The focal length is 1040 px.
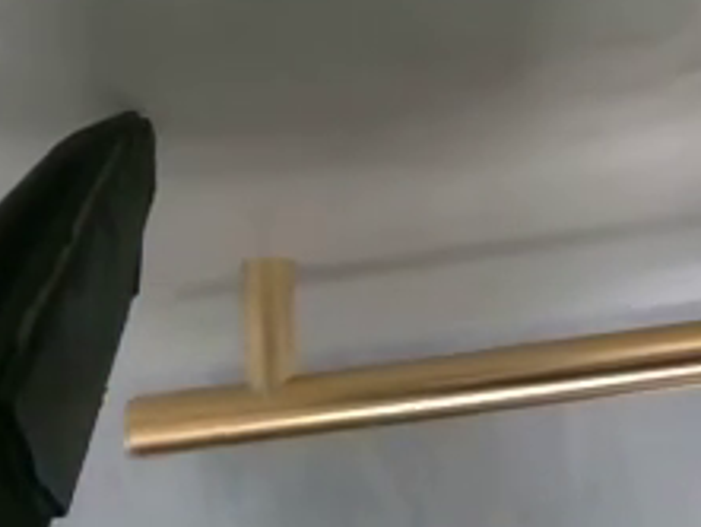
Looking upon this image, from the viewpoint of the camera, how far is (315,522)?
25.92 inches

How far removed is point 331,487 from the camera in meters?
0.661

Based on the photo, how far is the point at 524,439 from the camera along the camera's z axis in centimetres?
64.0

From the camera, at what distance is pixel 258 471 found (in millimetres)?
674

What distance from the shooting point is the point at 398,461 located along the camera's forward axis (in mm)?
655

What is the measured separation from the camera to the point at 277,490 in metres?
0.668
